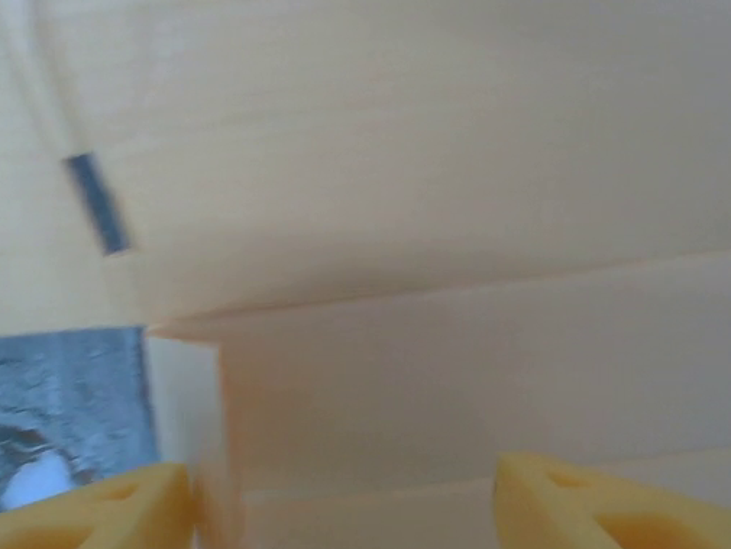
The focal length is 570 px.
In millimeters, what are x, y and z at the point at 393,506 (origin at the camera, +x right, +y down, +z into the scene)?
(6, 48, 117)

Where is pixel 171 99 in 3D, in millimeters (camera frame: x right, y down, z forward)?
(-29, -27, 84)

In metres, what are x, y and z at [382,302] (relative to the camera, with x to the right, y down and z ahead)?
(0.003, 0.005, 0.107)

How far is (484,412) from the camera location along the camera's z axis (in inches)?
4.52

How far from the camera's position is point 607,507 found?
2.87 inches

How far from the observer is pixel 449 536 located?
116 millimetres

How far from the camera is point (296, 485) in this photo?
11.5 cm

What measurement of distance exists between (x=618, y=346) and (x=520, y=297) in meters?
0.023

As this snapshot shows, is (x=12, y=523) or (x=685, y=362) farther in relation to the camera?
(x=685, y=362)

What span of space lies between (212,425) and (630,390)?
0.082 metres

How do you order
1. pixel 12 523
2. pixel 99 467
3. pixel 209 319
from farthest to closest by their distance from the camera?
pixel 99 467, pixel 209 319, pixel 12 523

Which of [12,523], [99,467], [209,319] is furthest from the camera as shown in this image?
[99,467]

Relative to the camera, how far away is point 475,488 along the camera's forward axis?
0.119 meters

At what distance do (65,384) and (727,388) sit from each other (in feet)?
0.507

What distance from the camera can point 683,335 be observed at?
0.379 feet

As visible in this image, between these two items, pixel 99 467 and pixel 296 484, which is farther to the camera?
pixel 99 467

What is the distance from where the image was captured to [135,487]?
0.079 meters

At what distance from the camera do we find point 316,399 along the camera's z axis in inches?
4.34

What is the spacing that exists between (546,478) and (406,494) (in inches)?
1.73

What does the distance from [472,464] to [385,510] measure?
2.0 centimetres

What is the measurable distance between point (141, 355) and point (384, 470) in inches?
2.75

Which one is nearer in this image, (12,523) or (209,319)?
(12,523)

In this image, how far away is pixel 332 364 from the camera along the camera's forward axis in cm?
10.9
